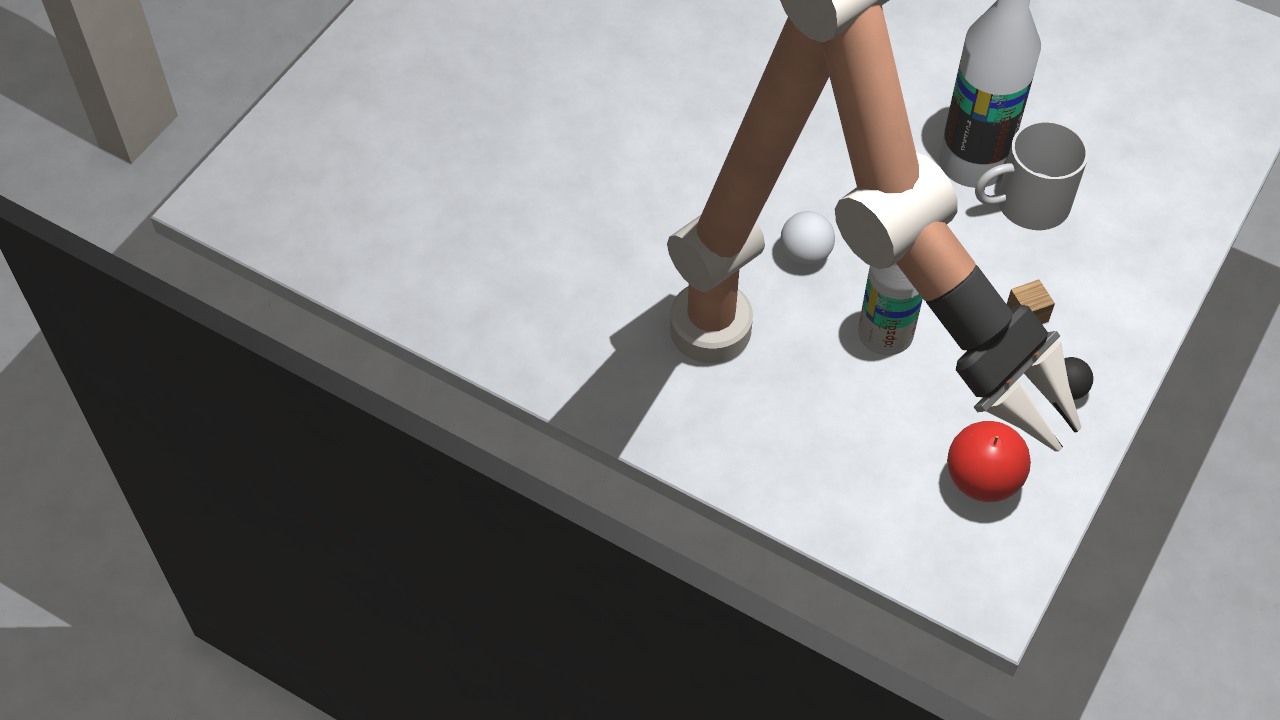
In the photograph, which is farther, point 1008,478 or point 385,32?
point 385,32

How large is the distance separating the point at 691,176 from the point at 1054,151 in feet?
1.275

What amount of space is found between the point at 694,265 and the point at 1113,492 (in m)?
1.157

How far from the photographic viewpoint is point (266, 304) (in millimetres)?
2772

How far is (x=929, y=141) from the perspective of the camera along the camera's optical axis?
1.954 m

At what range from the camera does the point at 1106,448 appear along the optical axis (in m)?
1.741

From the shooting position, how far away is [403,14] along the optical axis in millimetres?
2057

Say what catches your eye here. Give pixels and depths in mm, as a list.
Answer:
- bottle [888,311]: 1736 mm
- mug [1032,190]: 1837 mm

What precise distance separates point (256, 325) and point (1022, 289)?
136.6 cm

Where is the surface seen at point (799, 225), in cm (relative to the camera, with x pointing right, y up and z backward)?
(16.4, 13.8, -182.2)

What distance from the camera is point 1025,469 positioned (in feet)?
5.469

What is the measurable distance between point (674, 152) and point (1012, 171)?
0.366 meters

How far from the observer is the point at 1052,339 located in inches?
54.73

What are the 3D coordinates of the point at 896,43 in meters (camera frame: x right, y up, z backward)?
(0.295, 0.364, -2.034)

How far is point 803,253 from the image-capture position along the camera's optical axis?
1823mm

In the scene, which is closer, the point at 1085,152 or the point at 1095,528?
the point at 1085,152

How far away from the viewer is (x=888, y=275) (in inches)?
66.92

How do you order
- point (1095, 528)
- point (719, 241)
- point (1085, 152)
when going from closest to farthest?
point (719, 241) < point (1085, 152) < point (1095, 528)
